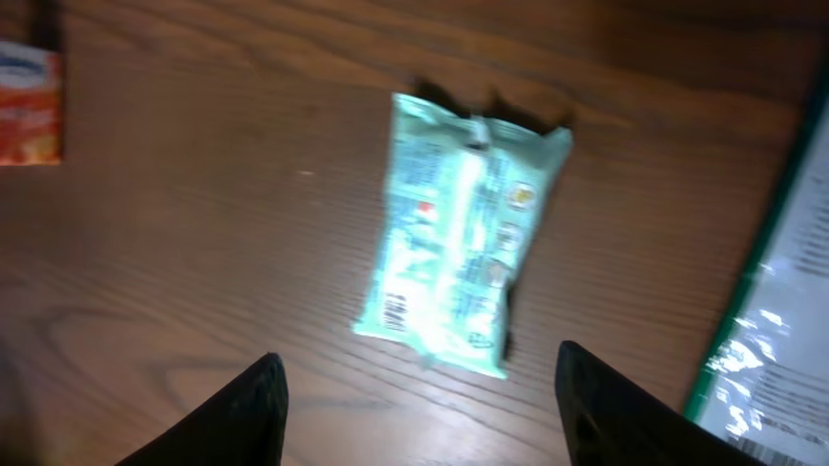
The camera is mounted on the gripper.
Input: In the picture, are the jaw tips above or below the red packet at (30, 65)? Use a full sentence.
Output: In the picture, the jaw tips are below the red packet at (30, 65).
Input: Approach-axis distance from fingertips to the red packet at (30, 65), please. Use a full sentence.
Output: The red packet at (30, 65) lies ahead of the gripper tips, along the gripper axis, by 20.2 cm.
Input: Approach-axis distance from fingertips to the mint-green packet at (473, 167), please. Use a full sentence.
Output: The mint-green packet at (473, 167) lies ahead of the gripper tips, along the gripper axis, by 11.0 cm.
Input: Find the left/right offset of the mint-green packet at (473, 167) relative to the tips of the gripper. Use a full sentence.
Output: For the fingers to line up with the mint-green packet at (473, 167), the hand should shift 2.7 cm to the right.
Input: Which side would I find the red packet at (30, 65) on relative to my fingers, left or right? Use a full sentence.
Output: Horizontally, the red packet at (30, 65) is offset from the gripper to the left.
